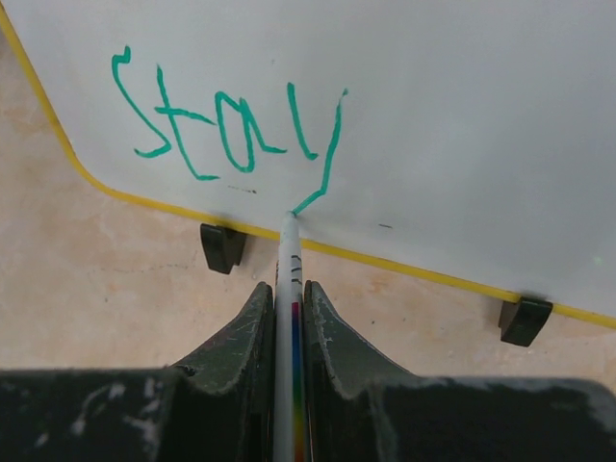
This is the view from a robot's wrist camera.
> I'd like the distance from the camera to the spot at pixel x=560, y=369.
Around 209 mm.
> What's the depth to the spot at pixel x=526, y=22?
Around 118 mm.
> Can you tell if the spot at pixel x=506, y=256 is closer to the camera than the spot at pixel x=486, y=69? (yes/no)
No.
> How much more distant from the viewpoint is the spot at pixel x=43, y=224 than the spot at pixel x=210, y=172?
Around 67 mm.
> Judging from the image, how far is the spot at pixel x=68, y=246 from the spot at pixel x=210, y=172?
Around 129 mm.
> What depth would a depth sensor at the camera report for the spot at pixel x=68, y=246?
Around 267 mm.
